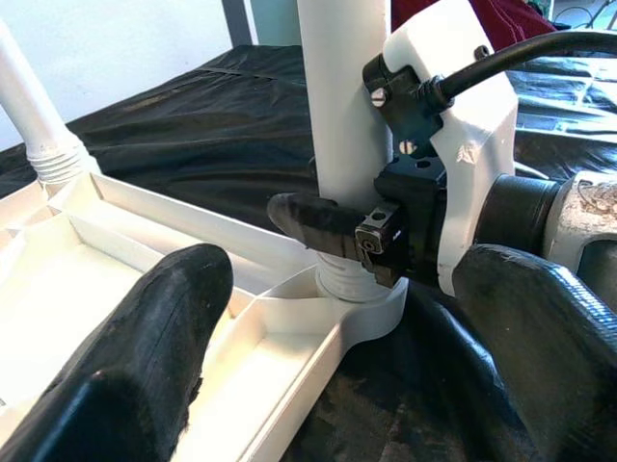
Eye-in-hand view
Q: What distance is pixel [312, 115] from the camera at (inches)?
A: Maybe 7.1 in.
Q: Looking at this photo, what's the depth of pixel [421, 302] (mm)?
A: Its depth is about 261 mm.
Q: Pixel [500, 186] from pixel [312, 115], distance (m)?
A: Just about 0.087 m.
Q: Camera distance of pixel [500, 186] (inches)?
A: Somewhere near 5.8 in.
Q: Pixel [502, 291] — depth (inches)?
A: The camera is 3.2 in from pixel [502, 291].
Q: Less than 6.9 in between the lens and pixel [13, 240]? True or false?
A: false
